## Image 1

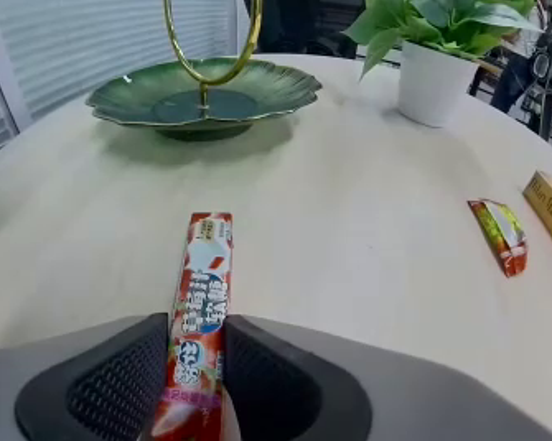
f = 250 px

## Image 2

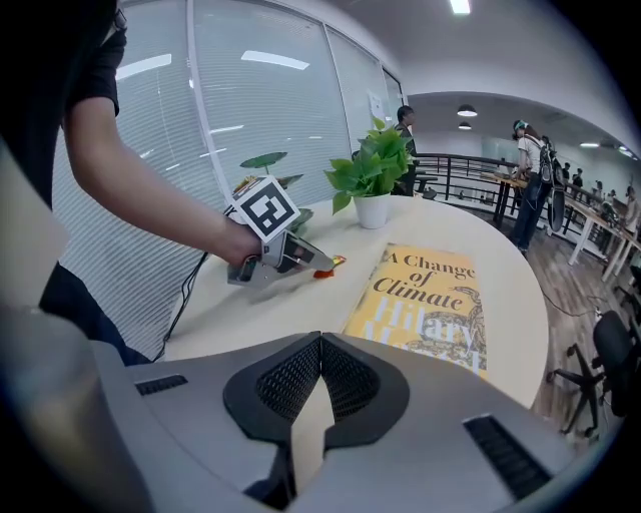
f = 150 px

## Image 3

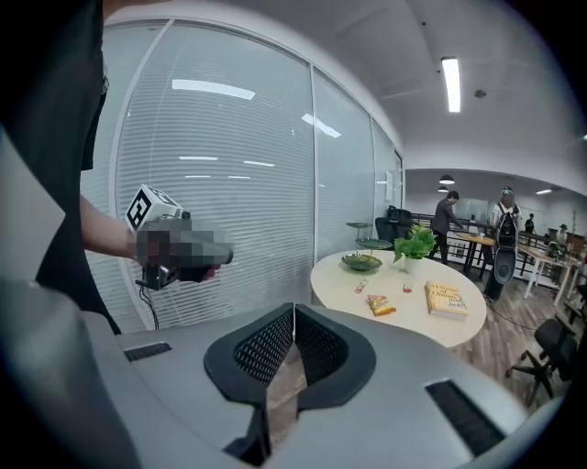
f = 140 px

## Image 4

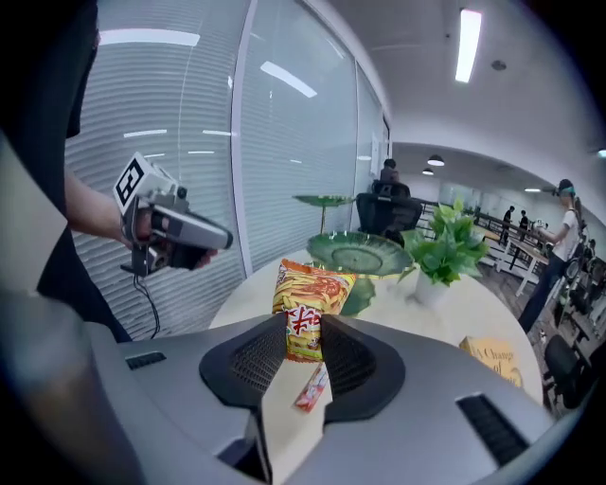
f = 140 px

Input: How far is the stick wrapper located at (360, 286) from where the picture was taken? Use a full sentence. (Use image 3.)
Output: The stick wrapper located at (360, 286) sits 59.9 centimetres from the camera.
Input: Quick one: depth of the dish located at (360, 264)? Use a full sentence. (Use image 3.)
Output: Looking through the camera, the dish located at (360, 264) is about 81.0 centimetres away.
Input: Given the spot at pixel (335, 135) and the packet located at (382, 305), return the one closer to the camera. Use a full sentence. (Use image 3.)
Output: The spot at pixel (335, 135) and the packet located at (382, 305) differ in depth, and the closer of them is the packet located at (382, 305).
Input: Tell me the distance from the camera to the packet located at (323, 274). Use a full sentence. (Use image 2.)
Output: Relative to the camera, the packet located at (323, 274) sits at a depth of 29.6 centimetres.
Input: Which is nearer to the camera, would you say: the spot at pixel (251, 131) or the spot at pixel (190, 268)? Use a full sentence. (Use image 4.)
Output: Of the two, the spot at pixel (251, 131) and the spot at pixel (190, 268), the one nearest the camera is the spot at pixel (190, 268).
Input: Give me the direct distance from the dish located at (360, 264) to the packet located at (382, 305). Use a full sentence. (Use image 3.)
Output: From the dish located at (360, 264) to the packet located at (382, 305) it is 40.7 centimetres.
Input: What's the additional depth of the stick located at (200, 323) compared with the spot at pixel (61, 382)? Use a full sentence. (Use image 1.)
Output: The extra depth of the stick located at (200, 323) over the spot at pixel (61, 382) is 6.7 centimetres.
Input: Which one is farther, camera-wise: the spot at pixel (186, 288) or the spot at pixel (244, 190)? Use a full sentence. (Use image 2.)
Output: From the camera's viewpoint, the farther of the spot at pixel (186, 288) and the spot at pixel (244, 190) is the spot at pixel (186, 288).
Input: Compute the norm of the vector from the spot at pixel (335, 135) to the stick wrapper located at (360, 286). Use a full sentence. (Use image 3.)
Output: Taking depth into account, the spot at pixel (335, 135) and the stick wrapper located at (360, 286) are 115.3 centimetres apart.
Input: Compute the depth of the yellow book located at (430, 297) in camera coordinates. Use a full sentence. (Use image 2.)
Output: The yellow book located at (430, 297) has a depth from the camera of 16.9 centimetres.
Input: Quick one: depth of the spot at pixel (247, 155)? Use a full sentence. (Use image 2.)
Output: The z-distance from the camera to the spot at pixel (247, 155) is 64.8 centimetres.
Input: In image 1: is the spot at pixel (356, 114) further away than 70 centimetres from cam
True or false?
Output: False
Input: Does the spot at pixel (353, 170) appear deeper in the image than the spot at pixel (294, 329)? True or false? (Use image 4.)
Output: True
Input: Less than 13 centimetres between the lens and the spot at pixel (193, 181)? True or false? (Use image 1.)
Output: False
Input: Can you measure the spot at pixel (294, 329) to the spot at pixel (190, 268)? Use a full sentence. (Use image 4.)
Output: The direct distance between the spot at pixel (294, 329) and the spot at pixel (190, 268) works out to 20.0 centimetres.
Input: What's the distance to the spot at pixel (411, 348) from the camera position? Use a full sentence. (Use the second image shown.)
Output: The estimated depth of the spot at pixel (411, 348) from the camera is 12.6 centimetres.
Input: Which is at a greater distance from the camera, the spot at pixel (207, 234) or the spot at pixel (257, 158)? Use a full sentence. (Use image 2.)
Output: Given the spot at pixel (207, 234) and the spot at pixel (257, 158), the farther one from the lens is the spot at pixel (257, 158).
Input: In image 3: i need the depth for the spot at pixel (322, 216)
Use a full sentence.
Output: Relative to the camera, the spot at pixel (322, 216) sits at a depth of 102.9 centimetres.
